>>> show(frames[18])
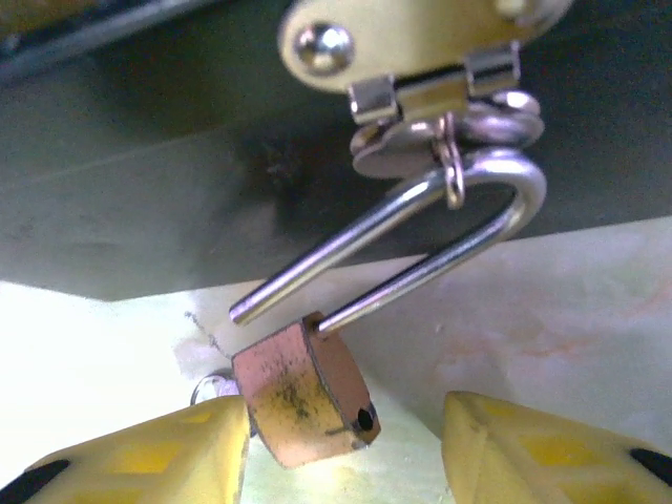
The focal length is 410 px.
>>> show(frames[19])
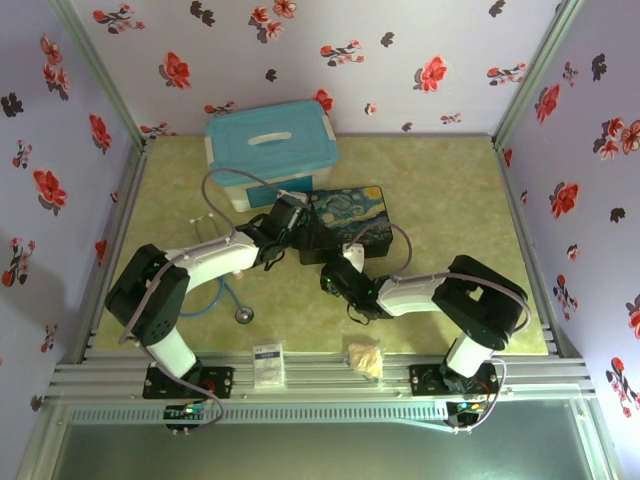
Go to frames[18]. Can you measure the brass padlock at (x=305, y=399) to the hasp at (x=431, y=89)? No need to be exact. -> 6 cm
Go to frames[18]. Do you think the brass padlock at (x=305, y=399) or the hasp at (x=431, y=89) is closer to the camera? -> the hasp
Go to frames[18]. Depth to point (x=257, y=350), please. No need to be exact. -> 9 cm
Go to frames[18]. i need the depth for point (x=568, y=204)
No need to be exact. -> 8 cm
